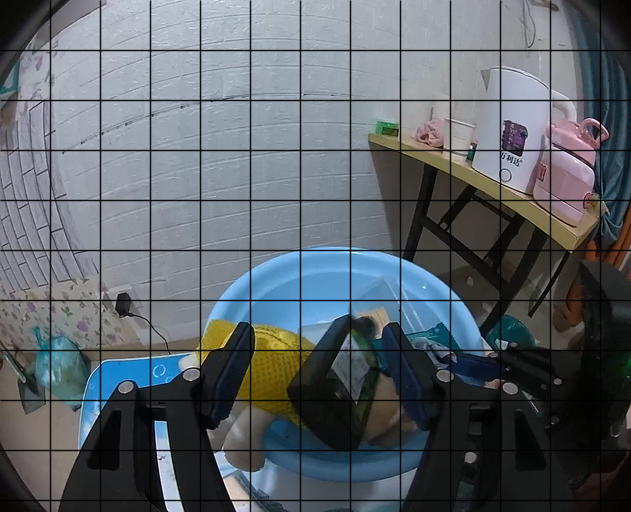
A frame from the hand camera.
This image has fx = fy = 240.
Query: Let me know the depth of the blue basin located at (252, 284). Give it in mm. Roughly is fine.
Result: 256 mm
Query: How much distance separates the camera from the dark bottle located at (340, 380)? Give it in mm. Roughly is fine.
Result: 129 mm
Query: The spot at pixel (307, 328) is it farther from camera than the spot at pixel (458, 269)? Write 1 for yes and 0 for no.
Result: 0
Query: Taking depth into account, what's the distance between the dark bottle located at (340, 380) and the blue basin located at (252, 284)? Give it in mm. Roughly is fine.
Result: 159 mm
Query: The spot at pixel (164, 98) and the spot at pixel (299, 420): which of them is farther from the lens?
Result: the spot at pixel (164, 98)
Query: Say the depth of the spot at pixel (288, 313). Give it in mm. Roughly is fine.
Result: 282 mm
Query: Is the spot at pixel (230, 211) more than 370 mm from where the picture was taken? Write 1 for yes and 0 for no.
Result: 1
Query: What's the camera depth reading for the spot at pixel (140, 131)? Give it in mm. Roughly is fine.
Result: 397 mm
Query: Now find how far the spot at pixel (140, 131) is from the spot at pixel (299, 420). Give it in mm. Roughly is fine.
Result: 641 mm
